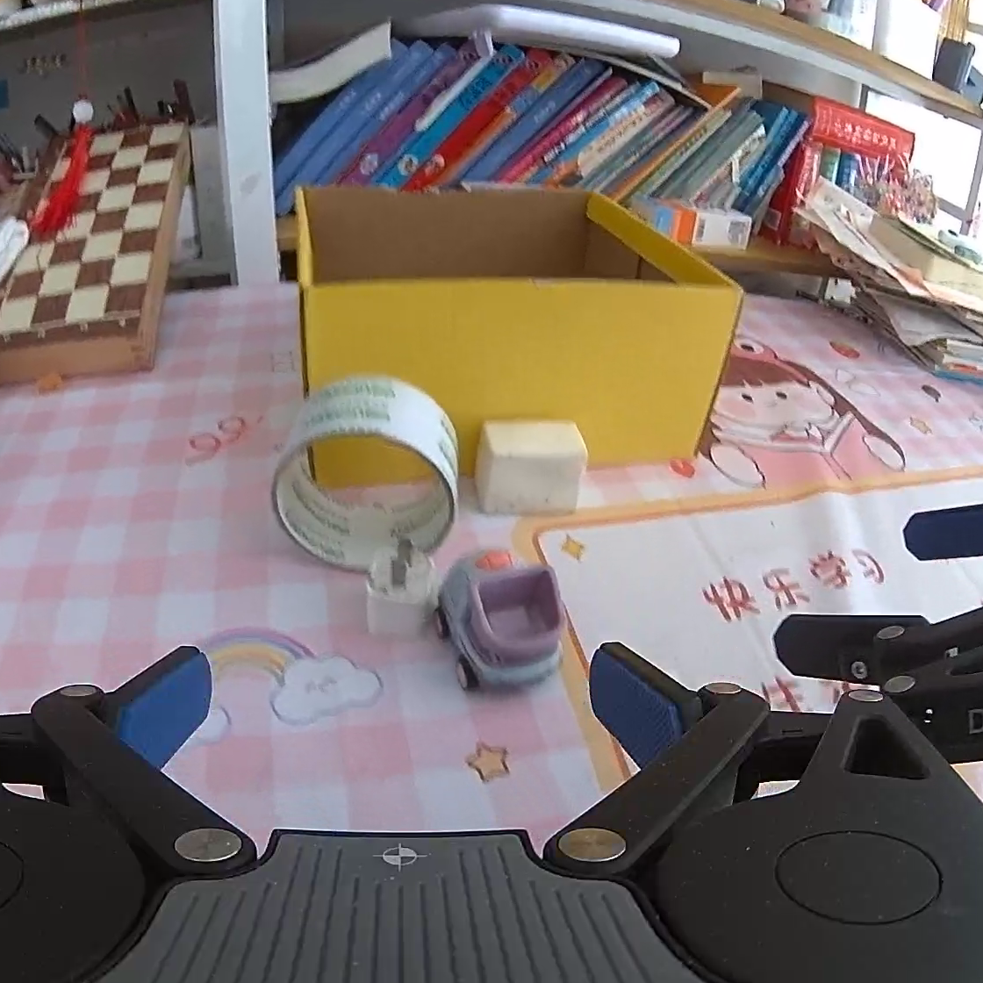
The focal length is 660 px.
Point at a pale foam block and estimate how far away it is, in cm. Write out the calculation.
Pixel: (530, 468)
Edge pixels: (475, 468), (586, 468)
Span in pixels = 586 − 475 = 111 px
Actual span ≈ 5.9 cm
Depth = focal length × actual span ÷ span in pixels = 660 × 5.9 ÷ 111 = 35.1 cm
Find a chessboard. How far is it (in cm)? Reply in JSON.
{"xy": [91, 257], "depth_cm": 45.3}
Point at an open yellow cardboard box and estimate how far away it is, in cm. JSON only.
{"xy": [515, 344], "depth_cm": 31.8}
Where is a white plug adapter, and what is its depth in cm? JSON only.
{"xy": [398, 591], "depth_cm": 26.9}
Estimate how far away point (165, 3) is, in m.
0.619
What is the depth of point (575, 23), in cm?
43.9
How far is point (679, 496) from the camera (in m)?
0.364
